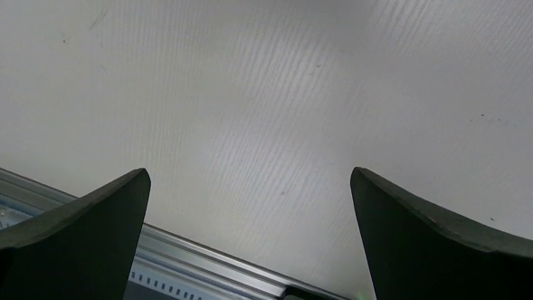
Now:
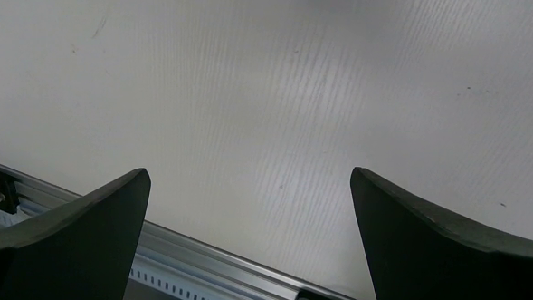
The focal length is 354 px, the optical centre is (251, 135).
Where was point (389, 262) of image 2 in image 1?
on the gripper
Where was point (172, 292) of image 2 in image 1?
[153, 286]
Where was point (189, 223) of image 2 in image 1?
[177, 222]
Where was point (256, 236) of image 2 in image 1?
[247, 235]
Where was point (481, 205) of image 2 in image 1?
[467, 213]
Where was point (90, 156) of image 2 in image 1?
[71, 152]
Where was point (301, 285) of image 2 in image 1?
[288, 282]
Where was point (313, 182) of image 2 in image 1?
[311, 188]
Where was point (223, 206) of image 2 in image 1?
[215, 207]
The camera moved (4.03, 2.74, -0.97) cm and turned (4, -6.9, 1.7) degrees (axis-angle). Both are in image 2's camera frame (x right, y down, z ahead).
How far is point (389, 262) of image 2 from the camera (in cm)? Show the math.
Match in image 1: it moves with the camera, so can't triangulate
Estimated depth ≈ 11.0 cm
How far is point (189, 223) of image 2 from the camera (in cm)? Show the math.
Match in image 1: (177, 222)
Lens distortion: small
Without the rotation = (177, 222) rotated by (-4, 6.9, -1.7) degrees = (223, 249)
Shift in x = 223 − 189 = 34 px
Pixels from centre = 223 − 251 = -28 px
Depth = (focal length × move right − pixels from centre × move ahead) ÷ shift = (354 × 4.03 − (-28) × (-0.97)) ÷ 34 = (1426.62 − 27.16) ÷ 34 = 1399.46 ÷ 34 = 41.2 cm
